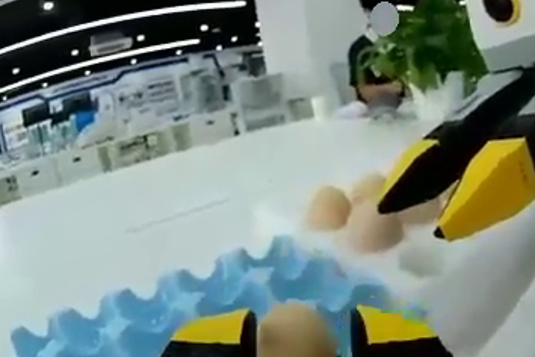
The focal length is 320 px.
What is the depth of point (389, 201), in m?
0.15
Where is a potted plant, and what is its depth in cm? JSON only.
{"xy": [432, 55], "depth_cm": 65.8}
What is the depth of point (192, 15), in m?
5.18
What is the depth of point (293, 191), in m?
0.46
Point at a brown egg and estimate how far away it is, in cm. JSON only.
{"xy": [372, 232], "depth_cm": 21.3}
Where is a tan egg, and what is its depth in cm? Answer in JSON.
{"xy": [295, 342], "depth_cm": 11.6}
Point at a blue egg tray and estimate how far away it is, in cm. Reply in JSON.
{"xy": [83, 356], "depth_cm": 12.9}
